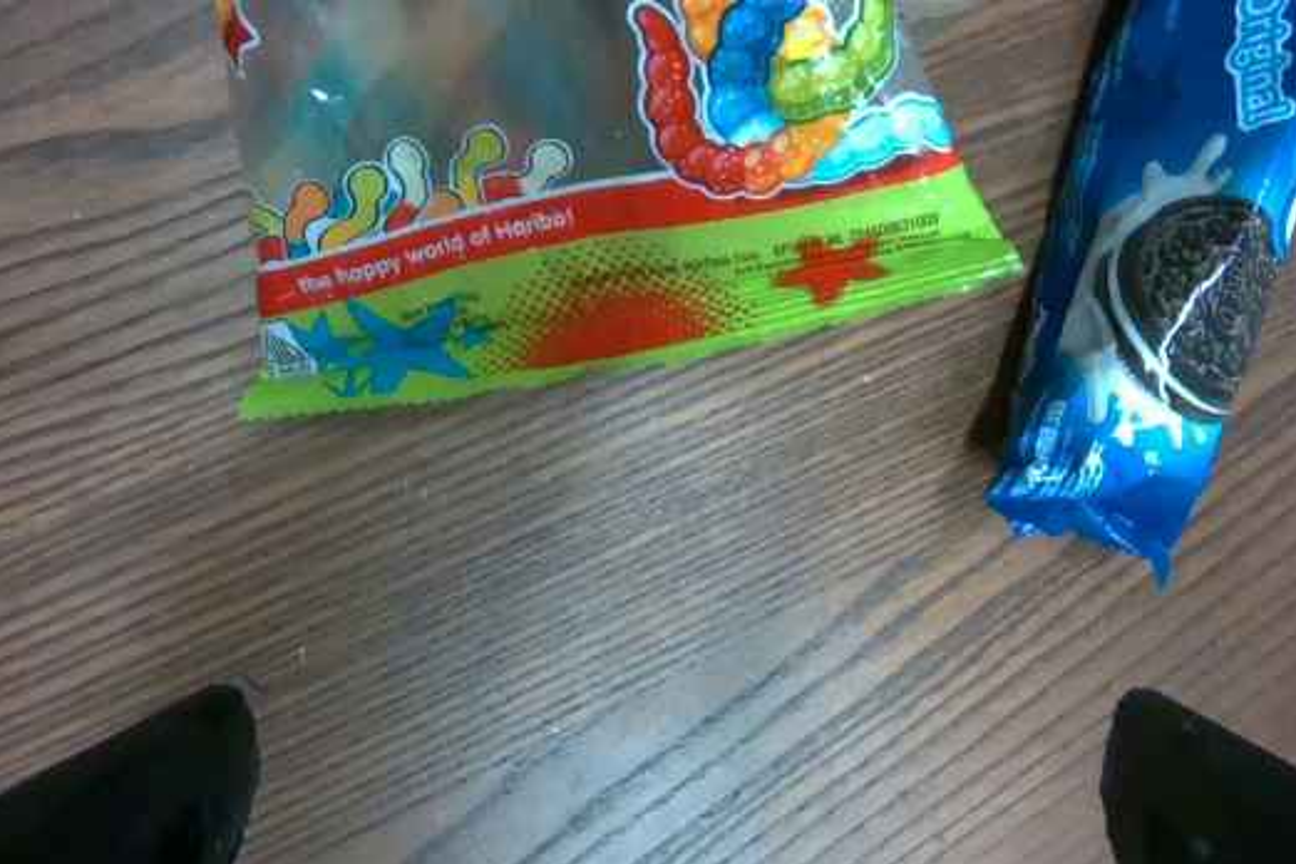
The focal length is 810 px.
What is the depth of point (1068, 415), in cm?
17.7
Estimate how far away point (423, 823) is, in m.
0.186
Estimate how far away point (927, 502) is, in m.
0.204
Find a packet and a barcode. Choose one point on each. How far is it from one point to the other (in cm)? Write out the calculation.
Packet: pixel (579, 184), depth ≈ 13.8 cm
Barcode: pixel (294, 363), depth ≈ 15.9 cm
Difference across the image ≈ 6.5 cm
Depth difference = 15.9 - 13.8 = 2.1 cm
Distance = √(difference across the image² + depth difference²) = √(6.5² + 2.1²) = 6.8 cm
